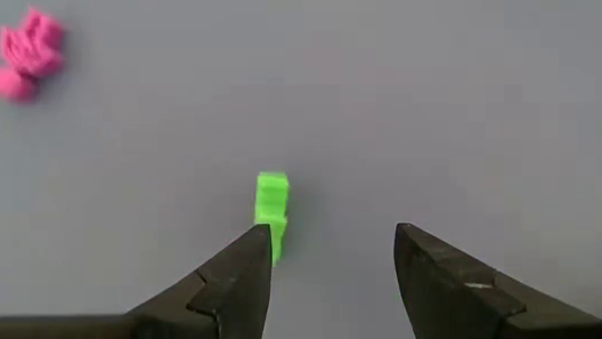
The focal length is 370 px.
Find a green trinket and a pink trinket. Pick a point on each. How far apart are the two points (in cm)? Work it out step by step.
Green trinket: pixel (270, 198), depth ≈ 13.2 cm
Pink trinket: pixel (25, 54), depth ≈ 13.5 cm
Gap across the image ≈ 10.4 cm
Depth gap = 13.5 - 13.2 = 0.3 cm
Total distance = √(gap across the image² + depth gap²) = √(10.4² + 0.3²) = 10.4 cm
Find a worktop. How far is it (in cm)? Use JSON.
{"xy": [486, 101], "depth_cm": 14.2}
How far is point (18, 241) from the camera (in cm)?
14.9
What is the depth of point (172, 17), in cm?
14.5
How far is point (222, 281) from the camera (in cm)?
7.0
